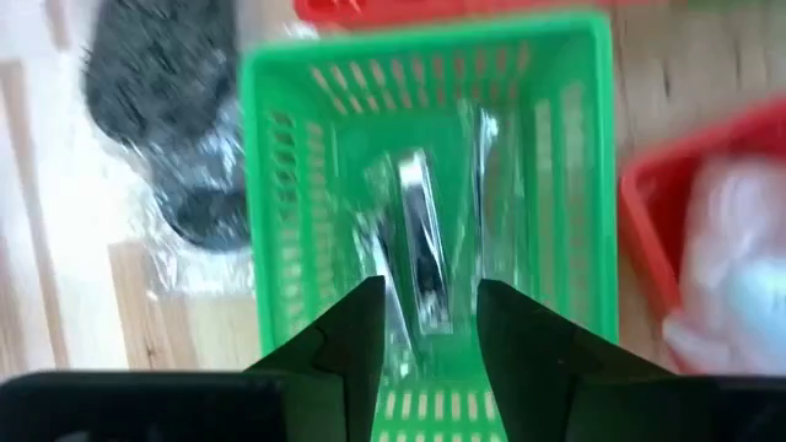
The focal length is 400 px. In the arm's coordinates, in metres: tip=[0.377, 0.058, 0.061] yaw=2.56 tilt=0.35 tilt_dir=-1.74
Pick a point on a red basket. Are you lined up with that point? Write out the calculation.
Red basket: at (741, 133)
Going straight down, the gripper lands at: (438, 260)
Error right in the picture ≈ 0.100 m
Error up in the picture ≈ 0.047 m
Picture right, in the arm's axes = (cos(yaw), sin(yaw)) = (cos(2.56), sin(2.56)) = (-0.836, 0.549)
Picture up, in the arm's axes = (-sin(yaw), cos(yaw)) = (-0.549, -0.836)
Move = error right × picture right + error up × picture up = 0.100 × (-0.836, 0.549) + 0.047 × (-0.549, -0.836) = (-0.109, 0.016) m
New position = tip + move = (0.377, 0.058) + (-0.109, 0.016) = (0.268, 0.074) m
Distance to move = √((-0.109)² + 0.016²) = 0.110 m
Lined up (within 0.02 m)? 0.110 ≥ 0.02, so no
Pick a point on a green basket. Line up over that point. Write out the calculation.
Green basket: at (350, 96)
Going straight down, the gripper lands at: (438, 260)
Error right in the picture ≈ -0.033 m
Error up in the picture ≈ 0.065 m
Picture right, in the arm's axes = (cos(yaw), sin(yaw)) = (cos(2.56), sin(2.56)) = (-0.836, 0.549)
Picture up, in the arm's axes = (-sin(yaw), cos(yaw)) = (-0.549, -0.836)
Move = error right × picture right + error up × picture up = -0.033 × (-0.836, 0.549) + 0.065 × (-0.549, -0.836) = (-0.008, -0.072) m
New position = tip + move = (0.377, 0.058) + (-0.008, -0.072) = (0.369, -0.014) m
Distance to move = √((-0.008)² + (-0.072)²) = 0.072 m
Lined up before moving (within 0.02 m)? 0.072 ≥ 0.02, so no
